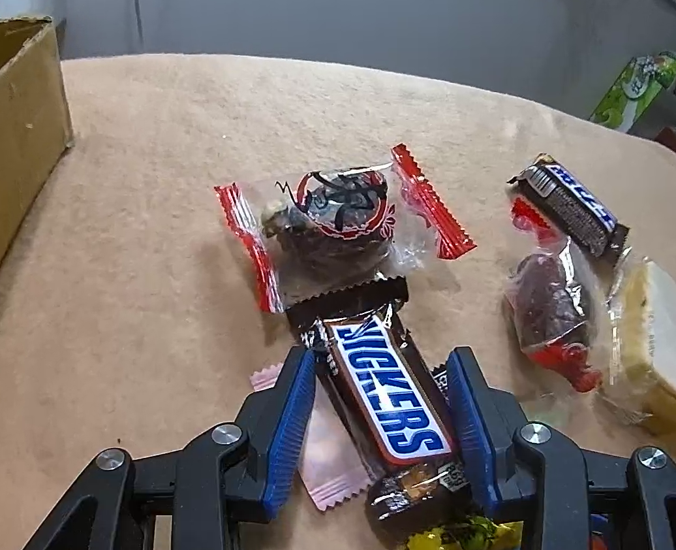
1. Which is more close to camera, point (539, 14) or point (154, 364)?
Point (154, 364)
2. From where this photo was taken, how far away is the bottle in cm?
No bottle in view
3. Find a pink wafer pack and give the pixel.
(323, 447)
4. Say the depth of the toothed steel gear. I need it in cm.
Not found
